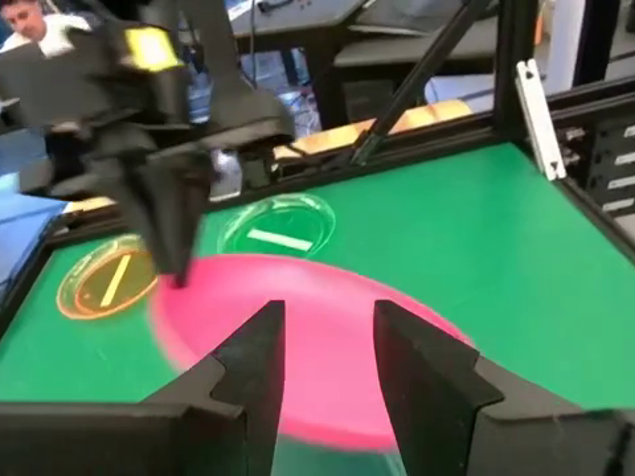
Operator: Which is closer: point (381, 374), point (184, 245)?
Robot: point (381, 374)
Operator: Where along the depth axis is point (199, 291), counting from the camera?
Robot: roughly 26.2 cm
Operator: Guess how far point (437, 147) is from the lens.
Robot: roughly 60.9 cm
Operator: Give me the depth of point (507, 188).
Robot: roughly 53.1 cm
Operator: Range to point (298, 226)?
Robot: roughly 55.9 cm
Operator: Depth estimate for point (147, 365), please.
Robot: roughly 43.3 cm
